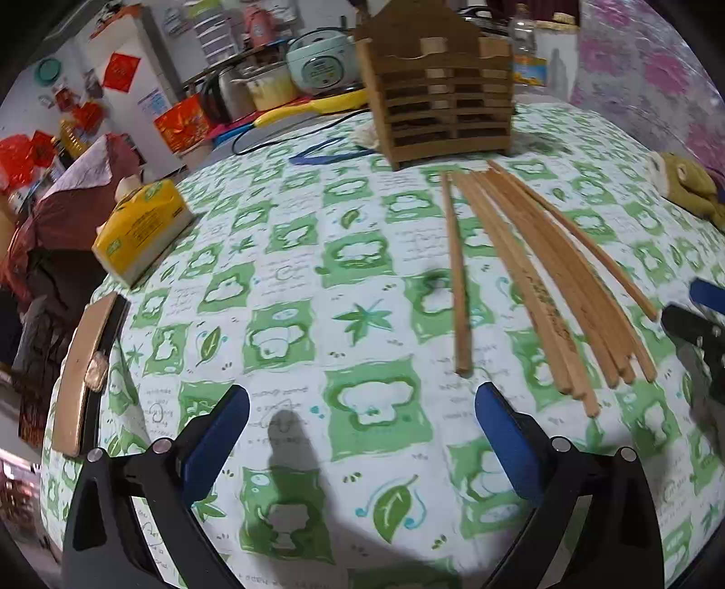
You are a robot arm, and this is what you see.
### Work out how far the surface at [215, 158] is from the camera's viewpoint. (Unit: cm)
Roughly 50.4 cm.

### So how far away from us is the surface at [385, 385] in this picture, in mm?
About 124 mm.

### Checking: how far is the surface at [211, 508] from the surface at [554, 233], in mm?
It's about 267 mm.

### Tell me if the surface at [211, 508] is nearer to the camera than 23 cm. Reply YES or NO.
YES

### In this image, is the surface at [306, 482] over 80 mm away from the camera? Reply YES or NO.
YES

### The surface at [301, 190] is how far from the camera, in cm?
About 25.2 cm from the camera.

